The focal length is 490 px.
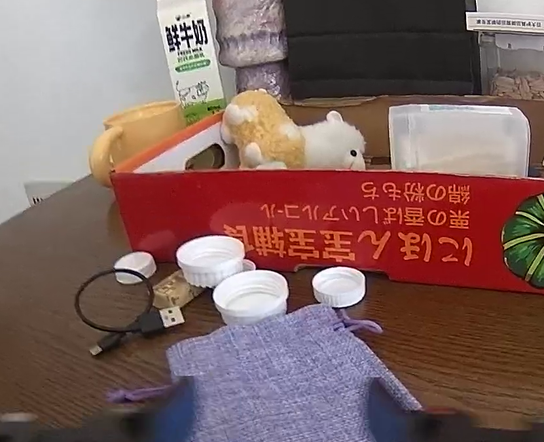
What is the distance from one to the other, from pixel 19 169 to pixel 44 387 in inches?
50.63

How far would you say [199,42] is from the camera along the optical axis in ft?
2.21

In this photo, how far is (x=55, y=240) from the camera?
1.422ft

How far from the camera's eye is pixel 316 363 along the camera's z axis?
0.22m

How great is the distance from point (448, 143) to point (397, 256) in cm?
7.2

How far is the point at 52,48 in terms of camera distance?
41.63 inches

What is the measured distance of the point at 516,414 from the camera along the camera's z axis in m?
0.18

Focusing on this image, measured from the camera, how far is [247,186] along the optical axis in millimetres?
292

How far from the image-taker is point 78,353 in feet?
0.87

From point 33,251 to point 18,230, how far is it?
0.08 metres

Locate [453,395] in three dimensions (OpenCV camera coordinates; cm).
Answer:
(8.0, 7.6, 19.5)

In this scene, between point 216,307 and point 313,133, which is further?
point 313,133

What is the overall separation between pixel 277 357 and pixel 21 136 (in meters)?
1.30

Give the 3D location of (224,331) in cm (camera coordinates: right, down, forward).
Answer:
(-2.5, 5.8, 25.1)

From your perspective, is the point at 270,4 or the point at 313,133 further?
the point at 270,4

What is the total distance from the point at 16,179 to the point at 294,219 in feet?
4.41

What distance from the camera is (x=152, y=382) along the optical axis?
0.23 m

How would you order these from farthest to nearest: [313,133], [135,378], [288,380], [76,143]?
[76,143] → [313,133] → [135,378] → [288,380]

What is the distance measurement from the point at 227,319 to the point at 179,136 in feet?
0.66

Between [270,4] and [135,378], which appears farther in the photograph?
[270,4]

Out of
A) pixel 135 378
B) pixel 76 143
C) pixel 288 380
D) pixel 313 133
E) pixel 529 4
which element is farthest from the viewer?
pixel 76 143

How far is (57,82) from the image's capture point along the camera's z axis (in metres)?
1.09

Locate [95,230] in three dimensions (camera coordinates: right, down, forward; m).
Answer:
(-0.166, 0.006, 0.438)
